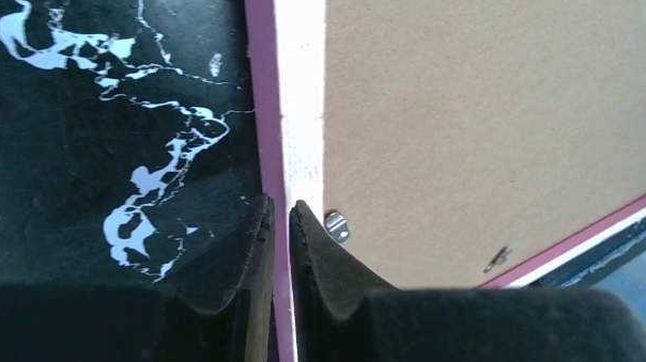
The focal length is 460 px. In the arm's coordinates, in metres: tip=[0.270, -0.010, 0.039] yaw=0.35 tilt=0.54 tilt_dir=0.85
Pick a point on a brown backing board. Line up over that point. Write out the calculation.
Brown backing board: pixel (540, 9)
Going straight down, the gripper lands at: (254, 168)
Offset right in the image ≈ 0.122 m
Offset up in the image ≈ 0.042 m
Image right, in the arm's axes = (cos(yaw), sin(yaw)) = (cos(0.35), sin(0.35)) = (0.939, 0.343)
Image up, in the arm's axes = (-sin(yaw), cos(yaw)) = (-0.343, 0.939)
Move = offset right × image right + offset up × image up = 0.122 × (0.939, 0.343) + 0.042 × (-0.343, 0.939) = (0.100, 0.081) m
Target = tip + move = (0.270, -0.010) + (0.100, 0.081) = (0.370, 0.071) m
Length of the move = √(0.100² + 0.081²) = 0.129 m
Lined up already (within 0.02 m)? 0.129 ≥ 0.02, so no
